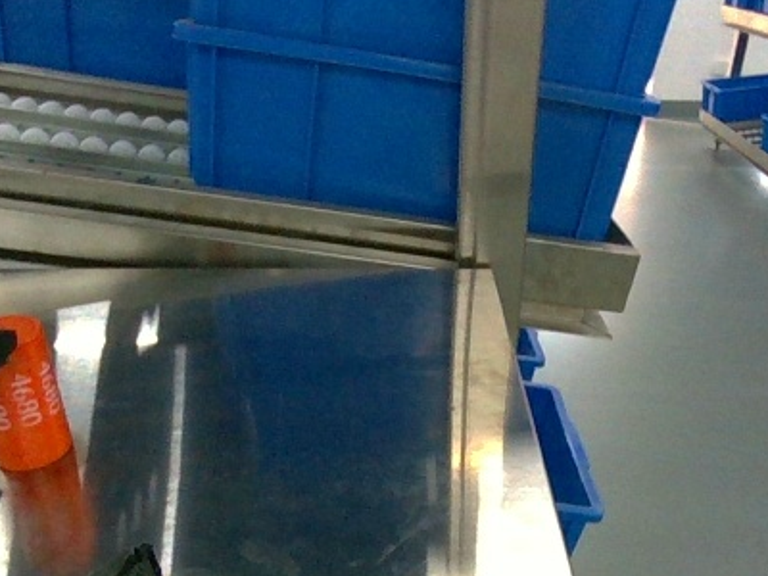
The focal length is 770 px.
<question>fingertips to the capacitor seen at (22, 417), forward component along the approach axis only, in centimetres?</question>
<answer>29.6 centimetres</answer>
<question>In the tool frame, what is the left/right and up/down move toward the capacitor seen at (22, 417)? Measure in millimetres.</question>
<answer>229 millimetres left, 163 millimetres down</answer>
